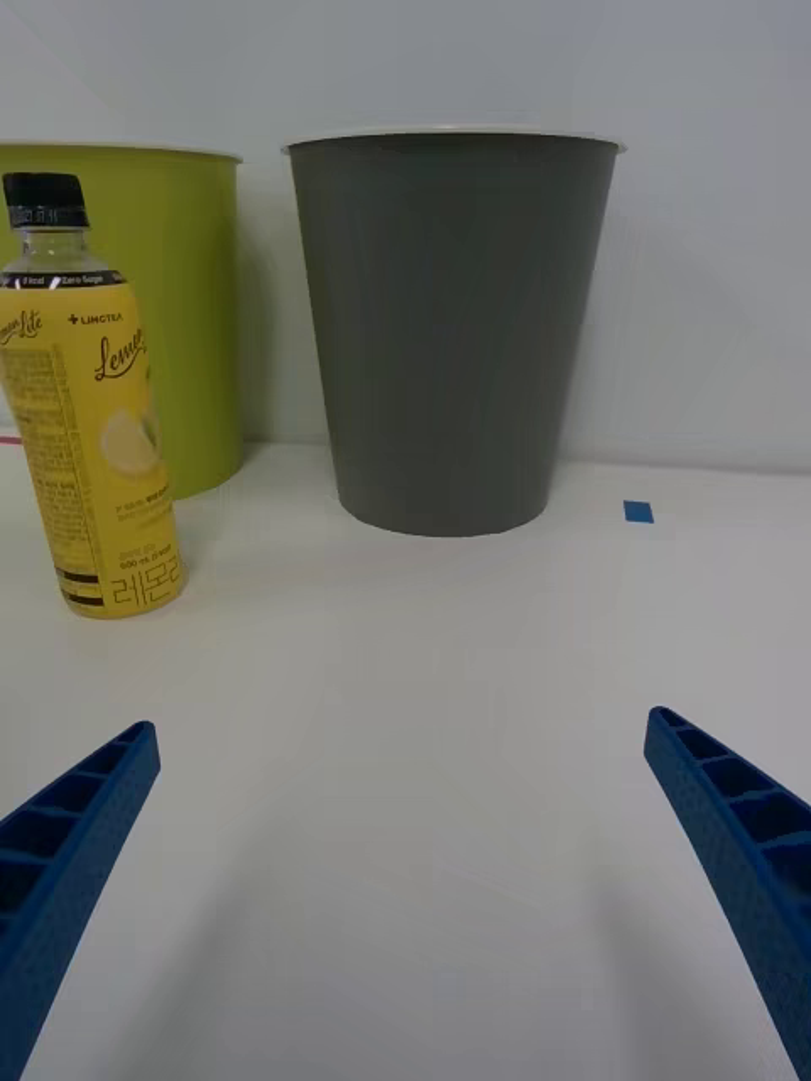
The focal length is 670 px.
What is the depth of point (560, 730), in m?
0.274
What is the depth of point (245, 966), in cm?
18.6
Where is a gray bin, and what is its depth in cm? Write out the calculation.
Position in the image: (448, 309)
Opposite edges: (455, 132), (455, 534)
Span in pixels = 534 - 132 = 402 px
Physical span ≈ 22.8 cm
Depth = focal length × physical span / span in pixels = 670 × 22.8 / 402 = 38.0 cm
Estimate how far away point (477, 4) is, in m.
0.453
